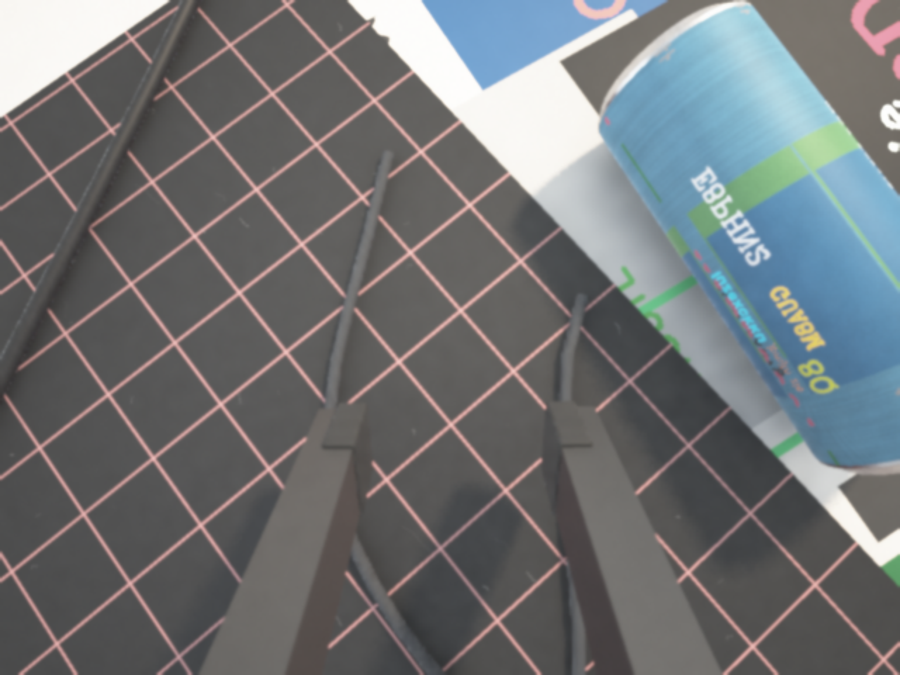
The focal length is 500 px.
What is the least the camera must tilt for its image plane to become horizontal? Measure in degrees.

~10 degrees.

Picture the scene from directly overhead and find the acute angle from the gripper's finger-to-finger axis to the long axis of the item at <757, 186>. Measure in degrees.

~62 degrees.

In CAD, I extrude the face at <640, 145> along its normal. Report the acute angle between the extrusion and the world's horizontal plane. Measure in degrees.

~14 degrees.

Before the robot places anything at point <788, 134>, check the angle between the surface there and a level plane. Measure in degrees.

~6 degrees.

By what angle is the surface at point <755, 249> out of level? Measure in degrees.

~54 degrees.

